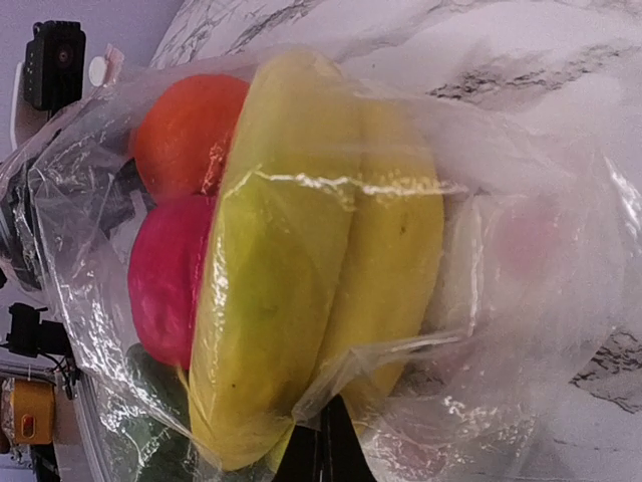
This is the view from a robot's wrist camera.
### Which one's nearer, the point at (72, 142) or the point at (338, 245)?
point at (338, 245)

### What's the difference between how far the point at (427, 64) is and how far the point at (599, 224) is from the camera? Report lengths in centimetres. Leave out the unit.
5.6

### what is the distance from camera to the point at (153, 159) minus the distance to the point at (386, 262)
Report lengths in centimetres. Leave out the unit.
2.3

